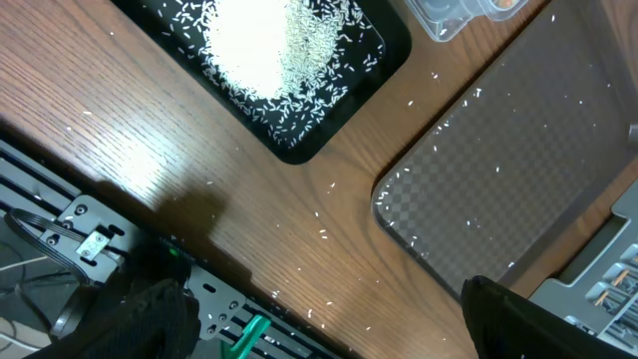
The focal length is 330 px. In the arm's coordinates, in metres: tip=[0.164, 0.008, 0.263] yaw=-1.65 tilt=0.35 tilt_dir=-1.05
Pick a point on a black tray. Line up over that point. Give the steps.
Black tray: pixel (386, 41)
Spot straight below the gripper: (245, 147)
Offset right in the image ≈ 0.159 m
Offset up in the image ≈ 0.115 m
Image right, in the arm's axes = (cos(yaw), sin(yaw)) = (cos(-1.65), sin(-1.65)) = (-0.079, -0.997)
Image up, in the arm's axes = (-sin(yaw), cos(yaw)) = (0.997, -0.079)
Move = offset right · image right + offset up · image up = 0.159 · (-0.079, -0.997) + 0.115 · (0.997, -0.079) = (0.102, -0.168) m
New position = tip + move = (0.164, 0.008) + (0.102, -0.168) = (0.266, -0.160) m
Distance to move = √(0.102² + (-0.168)²) = 0.197 m
Lined up already (within 0.02 m)? 0.197 ≥ 0.02, so no
